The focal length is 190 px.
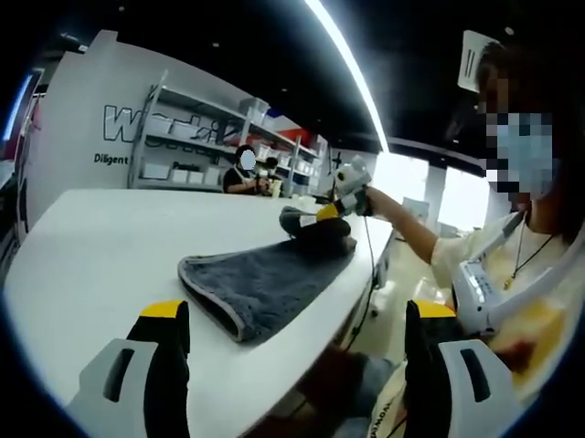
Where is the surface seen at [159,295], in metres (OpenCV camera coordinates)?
(-0.169, 0.095, 0.183)

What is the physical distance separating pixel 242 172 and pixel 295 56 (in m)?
2.05

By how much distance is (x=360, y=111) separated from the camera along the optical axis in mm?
3716

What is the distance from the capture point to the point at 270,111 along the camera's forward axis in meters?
3.88

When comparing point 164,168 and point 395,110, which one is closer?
point 164,168

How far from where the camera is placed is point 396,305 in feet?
5.82

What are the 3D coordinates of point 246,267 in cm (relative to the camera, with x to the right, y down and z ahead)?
(-7.8, 7.8, 29.4)

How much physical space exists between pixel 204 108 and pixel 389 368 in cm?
315.8

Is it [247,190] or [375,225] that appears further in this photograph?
[247,190]

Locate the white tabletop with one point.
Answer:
(101, 246)

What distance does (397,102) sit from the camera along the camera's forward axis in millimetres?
2944

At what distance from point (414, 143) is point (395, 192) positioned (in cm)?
171.5

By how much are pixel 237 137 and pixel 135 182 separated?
2.05 meters

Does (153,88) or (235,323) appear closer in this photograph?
(235,323)

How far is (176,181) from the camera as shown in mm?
2215

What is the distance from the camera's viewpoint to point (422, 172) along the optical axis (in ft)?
16.48

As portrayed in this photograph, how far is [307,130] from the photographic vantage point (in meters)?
5.21

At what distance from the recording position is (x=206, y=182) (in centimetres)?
261.5
